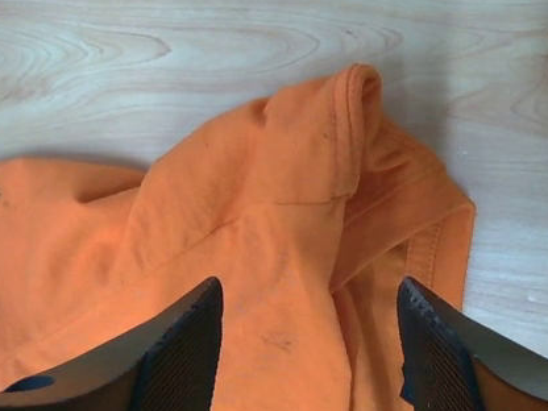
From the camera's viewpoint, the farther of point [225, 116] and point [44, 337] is point [44, 337].
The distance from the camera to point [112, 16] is 0.220m.
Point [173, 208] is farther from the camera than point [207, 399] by 0.064m.
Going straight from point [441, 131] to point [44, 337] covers 0.197m.
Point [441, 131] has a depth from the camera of 0.193m.
